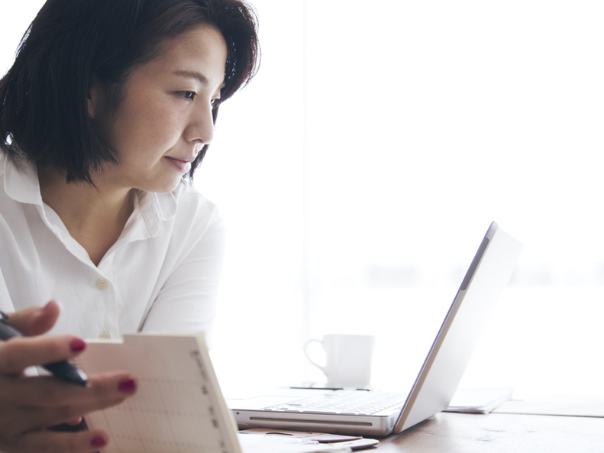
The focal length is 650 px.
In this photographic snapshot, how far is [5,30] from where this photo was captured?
2569mm

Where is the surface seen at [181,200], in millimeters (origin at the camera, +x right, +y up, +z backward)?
(-237, 51, -1258)

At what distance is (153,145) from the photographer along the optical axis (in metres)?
1.04

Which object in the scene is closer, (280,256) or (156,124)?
(156,124)

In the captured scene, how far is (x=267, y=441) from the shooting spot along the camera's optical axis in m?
0.61

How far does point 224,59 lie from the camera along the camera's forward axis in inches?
44.7

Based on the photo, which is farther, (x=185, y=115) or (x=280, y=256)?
(x=280, y=256)

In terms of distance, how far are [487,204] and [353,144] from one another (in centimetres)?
47

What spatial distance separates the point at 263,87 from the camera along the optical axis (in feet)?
7.52

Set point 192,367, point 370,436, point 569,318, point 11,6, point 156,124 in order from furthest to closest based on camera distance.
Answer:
point 11,6, point 569,318, point 156,124, point 370,436, point 192,367

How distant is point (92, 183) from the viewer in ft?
3.46

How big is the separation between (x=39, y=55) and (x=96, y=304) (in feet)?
1.34

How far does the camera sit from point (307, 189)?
2223mm

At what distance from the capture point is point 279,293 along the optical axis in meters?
2.21

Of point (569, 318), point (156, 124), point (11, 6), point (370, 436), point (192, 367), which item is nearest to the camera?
point (192, 367)

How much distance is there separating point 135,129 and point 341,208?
47.2 inches

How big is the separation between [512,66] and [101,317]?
1.56 m

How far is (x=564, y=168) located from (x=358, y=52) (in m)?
0.76

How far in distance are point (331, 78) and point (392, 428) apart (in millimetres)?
1660

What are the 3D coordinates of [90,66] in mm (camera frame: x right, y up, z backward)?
(-337, 254, -1011)

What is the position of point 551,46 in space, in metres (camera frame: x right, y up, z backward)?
(0.76, 0.55, -2.02)

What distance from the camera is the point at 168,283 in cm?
119
